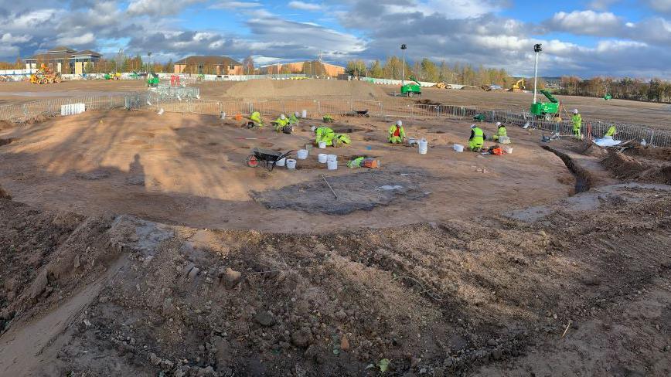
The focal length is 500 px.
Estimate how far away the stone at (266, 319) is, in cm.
606.2
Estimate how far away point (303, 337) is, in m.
5.785
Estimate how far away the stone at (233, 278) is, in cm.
665.6
